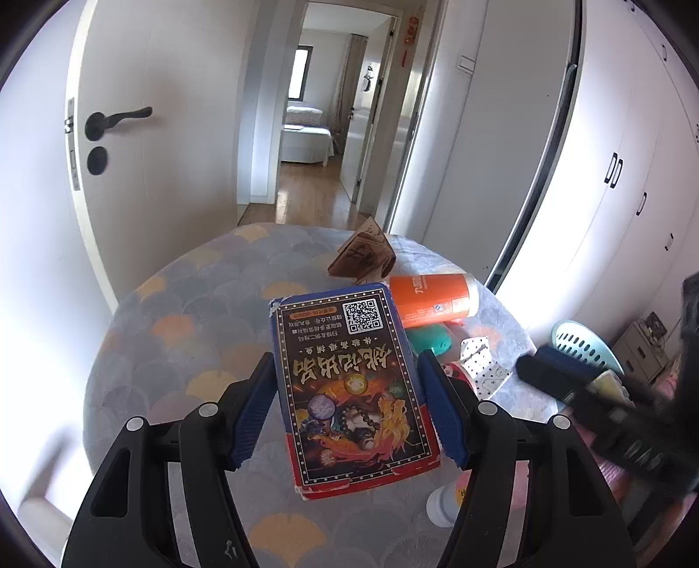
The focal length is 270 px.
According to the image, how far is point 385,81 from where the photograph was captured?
1.70 meters

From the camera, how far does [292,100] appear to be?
4.03 metres

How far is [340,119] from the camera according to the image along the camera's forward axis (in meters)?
3.94

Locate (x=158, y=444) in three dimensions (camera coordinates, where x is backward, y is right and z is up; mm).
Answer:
(-58, -60, -49)

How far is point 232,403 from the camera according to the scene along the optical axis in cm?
7.9

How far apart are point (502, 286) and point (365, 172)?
1.87 metres

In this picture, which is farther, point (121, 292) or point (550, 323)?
point (550, 323)

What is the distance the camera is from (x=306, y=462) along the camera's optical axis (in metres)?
0.09

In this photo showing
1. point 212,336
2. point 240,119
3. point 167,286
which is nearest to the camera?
point 212,336

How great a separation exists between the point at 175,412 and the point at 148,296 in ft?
0.56

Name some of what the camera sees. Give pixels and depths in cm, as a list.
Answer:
- white door (144,144): 38.9 cm
- round table (196,315): 27.6 cm

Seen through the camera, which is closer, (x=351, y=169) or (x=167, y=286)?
(x=167, y=286)

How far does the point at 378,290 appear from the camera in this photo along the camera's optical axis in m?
0.13

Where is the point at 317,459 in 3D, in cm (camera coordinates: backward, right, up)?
(-8.6, -1.2, -6.4)

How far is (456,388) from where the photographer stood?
8.6 centimetres

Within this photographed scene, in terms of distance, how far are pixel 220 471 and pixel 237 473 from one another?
162mm

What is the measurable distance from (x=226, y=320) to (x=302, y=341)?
0.674ft

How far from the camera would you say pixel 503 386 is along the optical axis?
27.0 centimetres
